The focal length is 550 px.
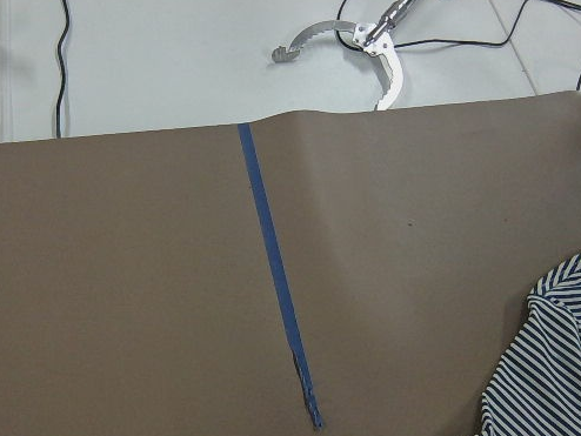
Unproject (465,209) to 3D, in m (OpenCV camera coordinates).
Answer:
(0.152, -0.007, 0.480)

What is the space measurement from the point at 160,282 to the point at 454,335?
230 mm

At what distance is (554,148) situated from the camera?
1.736 feet

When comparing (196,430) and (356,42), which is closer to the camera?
(196,430)

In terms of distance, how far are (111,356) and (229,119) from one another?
1.027 feet

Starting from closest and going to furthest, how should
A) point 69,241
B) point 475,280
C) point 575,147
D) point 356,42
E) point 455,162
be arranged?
point 69,241
point 475,280
point 455,162
point 575,147
point 356,42

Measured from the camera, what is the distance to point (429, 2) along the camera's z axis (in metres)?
0.745

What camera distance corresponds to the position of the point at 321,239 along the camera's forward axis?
44.1 centimetres

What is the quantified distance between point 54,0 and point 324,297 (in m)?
0.476

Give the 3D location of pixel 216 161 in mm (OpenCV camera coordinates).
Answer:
(-61, -47, 454)

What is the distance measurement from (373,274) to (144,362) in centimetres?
18.7

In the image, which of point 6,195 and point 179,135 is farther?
point 179,135

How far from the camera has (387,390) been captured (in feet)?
1.305

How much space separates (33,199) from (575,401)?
440 millimetres

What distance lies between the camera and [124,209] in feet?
1.380

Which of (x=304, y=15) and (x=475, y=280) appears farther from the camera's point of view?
(x=304, y=15)

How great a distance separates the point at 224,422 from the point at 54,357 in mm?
123

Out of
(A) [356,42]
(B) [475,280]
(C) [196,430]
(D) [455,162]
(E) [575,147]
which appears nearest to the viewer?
(C) [196,430]

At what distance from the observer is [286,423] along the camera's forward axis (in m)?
0.374

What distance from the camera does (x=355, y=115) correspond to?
1.642 feet

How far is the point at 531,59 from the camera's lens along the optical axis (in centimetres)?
73.4

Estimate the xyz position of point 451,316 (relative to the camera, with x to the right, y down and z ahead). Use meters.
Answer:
(0.127, 0.078, 0.434)

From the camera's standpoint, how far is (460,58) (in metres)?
0.711
